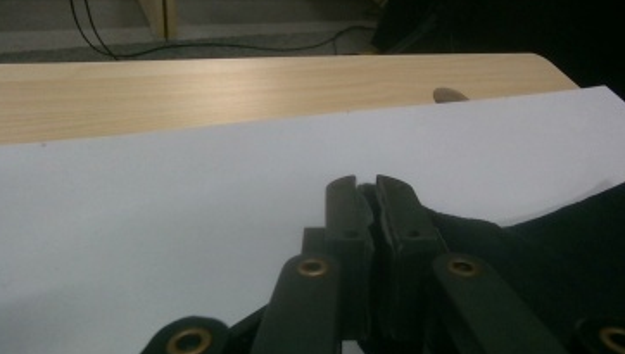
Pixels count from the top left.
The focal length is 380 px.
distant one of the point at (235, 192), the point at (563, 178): point at (563, 178)
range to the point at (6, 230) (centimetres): 18.3
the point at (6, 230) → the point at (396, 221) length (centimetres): 19.2
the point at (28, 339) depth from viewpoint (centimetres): 15.8
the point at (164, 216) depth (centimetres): 20.7
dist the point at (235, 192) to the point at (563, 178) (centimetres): 28.5
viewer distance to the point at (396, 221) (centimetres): 8.6
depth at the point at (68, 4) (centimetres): 137.3
